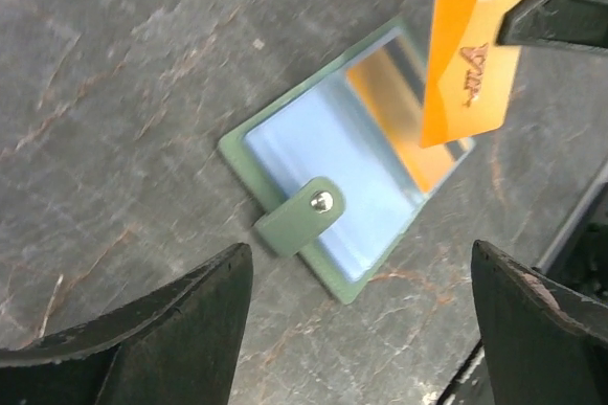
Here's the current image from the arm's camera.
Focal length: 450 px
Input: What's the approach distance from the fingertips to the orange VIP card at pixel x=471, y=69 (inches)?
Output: 4.0in
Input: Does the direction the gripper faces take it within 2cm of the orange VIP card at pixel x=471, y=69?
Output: no
